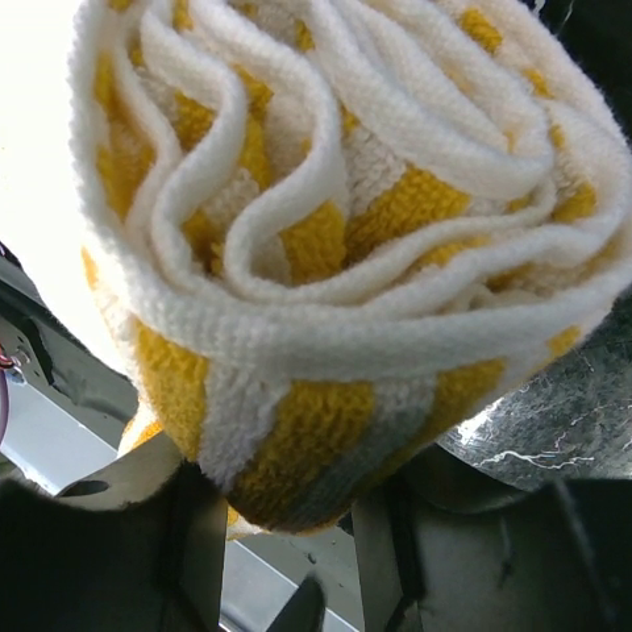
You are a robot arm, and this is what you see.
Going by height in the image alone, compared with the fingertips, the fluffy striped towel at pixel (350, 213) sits higher.
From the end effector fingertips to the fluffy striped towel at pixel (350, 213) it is 84 millimeters.
